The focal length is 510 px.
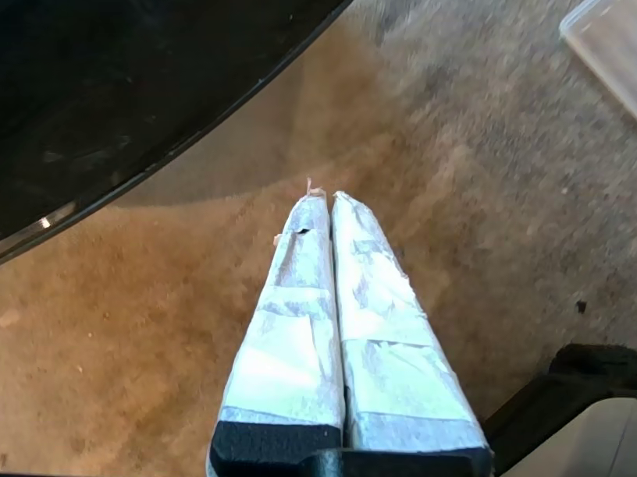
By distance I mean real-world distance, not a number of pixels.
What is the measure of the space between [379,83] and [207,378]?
427mm

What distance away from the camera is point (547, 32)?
2.146 ft

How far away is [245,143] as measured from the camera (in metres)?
0.63

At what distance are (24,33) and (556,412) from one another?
16.42 inches

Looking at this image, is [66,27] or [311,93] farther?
[311,93]

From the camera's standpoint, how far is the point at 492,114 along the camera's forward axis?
2.121 ft

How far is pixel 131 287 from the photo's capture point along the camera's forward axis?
0.61 m

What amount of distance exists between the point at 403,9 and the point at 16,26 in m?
0.56

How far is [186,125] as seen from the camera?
18.6 centimetres

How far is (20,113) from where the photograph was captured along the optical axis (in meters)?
0.18

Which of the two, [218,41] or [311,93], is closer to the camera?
[218,41]

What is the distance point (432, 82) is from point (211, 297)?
38.7 centimetres

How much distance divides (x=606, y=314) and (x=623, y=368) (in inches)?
5.26

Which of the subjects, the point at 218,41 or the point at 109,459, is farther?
the point at 109,459

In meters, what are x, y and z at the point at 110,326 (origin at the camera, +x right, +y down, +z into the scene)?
(-0.260, 0.110, 0.610)

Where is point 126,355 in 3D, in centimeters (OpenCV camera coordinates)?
(-23.8, 14.6, 61.0)

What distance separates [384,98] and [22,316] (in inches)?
20.89

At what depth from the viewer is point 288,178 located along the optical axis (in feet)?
2.07

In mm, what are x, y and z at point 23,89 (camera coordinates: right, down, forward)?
(-112, -57, 182)

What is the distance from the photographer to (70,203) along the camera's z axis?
0.18m

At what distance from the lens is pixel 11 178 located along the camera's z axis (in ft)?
0.59
